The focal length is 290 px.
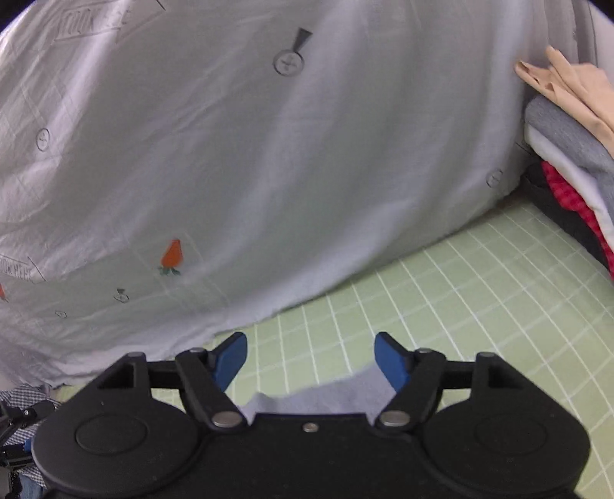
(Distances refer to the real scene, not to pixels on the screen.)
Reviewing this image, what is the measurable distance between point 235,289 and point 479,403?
1.258 feet

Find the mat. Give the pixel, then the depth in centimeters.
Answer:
(461, 299), 30.9 centimeters

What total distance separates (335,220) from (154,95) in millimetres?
255

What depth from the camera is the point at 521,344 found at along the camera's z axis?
0.23 m

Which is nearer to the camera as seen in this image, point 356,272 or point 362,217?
point 362,217

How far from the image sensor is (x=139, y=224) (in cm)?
30.1

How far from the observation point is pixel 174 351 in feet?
1.43

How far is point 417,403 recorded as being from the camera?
6.2 centimetres

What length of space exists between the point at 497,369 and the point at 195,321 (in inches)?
17.51

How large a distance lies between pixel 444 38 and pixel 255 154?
0.24m

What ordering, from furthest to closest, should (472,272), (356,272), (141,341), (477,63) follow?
(141,341) > (356,272) > (472,272) > (477,63)

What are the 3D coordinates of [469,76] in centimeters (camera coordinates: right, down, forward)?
(17.6, -21.5, 23.3)

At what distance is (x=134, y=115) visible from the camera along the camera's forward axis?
0.22 metres

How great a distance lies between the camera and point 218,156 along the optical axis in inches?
10.66

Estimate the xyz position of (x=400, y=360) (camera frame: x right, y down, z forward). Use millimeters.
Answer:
(32, 34, 99)

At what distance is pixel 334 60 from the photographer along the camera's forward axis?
221 mm

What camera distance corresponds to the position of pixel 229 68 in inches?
8.40
